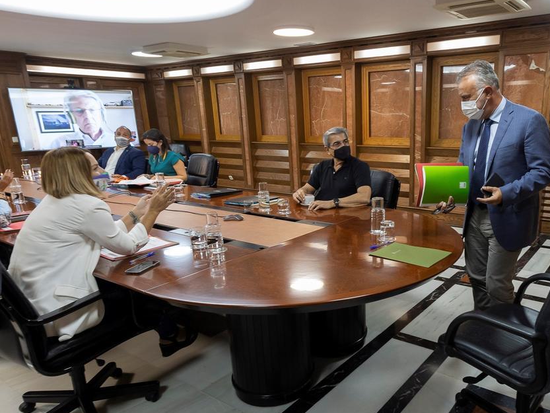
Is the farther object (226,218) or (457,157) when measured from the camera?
(457,157)

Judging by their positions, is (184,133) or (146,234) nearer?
(146,234)

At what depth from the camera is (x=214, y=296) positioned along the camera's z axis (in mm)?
1441

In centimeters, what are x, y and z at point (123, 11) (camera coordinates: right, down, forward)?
(-140, -182, 382)

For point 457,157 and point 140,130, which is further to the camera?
point 140,130

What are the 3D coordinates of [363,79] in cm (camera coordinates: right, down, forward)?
(122, -173, 530)

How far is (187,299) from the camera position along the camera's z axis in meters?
1.44

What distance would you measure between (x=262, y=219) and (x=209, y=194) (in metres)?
0.90

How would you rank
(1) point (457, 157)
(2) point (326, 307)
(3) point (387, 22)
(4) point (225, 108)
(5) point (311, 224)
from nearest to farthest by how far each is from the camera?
(2) point (326, 307), (5) point (311, 224), (3) point (387, 22), (1) point (457, 157), (4) point (225, 108)

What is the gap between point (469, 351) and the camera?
1421 millimetres

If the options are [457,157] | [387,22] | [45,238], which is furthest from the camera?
[457,157]

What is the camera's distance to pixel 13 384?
7.47 ft

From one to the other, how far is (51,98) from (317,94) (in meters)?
3.93

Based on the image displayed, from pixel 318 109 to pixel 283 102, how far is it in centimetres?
66

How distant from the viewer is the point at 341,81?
18.3 feet

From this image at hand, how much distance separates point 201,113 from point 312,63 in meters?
2.41

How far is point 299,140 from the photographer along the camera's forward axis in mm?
6089

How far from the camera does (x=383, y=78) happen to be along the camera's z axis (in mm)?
5141

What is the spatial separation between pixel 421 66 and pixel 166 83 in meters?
4.71

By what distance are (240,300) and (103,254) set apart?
0.95 meters

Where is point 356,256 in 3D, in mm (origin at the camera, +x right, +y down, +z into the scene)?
(368, 221, 1733)

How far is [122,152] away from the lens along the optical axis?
457 centimetres

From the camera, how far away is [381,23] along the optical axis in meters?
4.05
